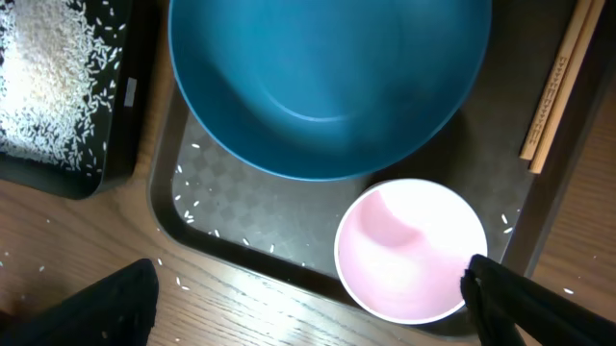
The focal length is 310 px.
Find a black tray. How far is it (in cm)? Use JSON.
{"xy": [266, 210], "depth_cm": 26.0}
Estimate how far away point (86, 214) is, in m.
0.29
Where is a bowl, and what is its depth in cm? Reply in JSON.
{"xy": [323, 82], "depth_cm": 24.3}
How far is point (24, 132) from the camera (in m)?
0.29
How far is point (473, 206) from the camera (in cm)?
23.4
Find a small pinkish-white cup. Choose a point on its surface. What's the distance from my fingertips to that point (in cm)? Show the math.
Where the fingertips would meet: pixel (304, 286), depth ≈ 9.5 cm
Small pinkish-white cup: pixel (411, 235), depth ≈ 23.8 cm
Ahead = object depth − fingertip depth = 23.8 − 9.5 = 14.3 cm
Right of the fingertips ≈ 8.1 cm
Down from the fingertips ≈ 1.4 cm
Straight-line distance = √(ahead² + right² + down²) = √(14.3² + 8.1² + 1.4²) = 16.5 cm
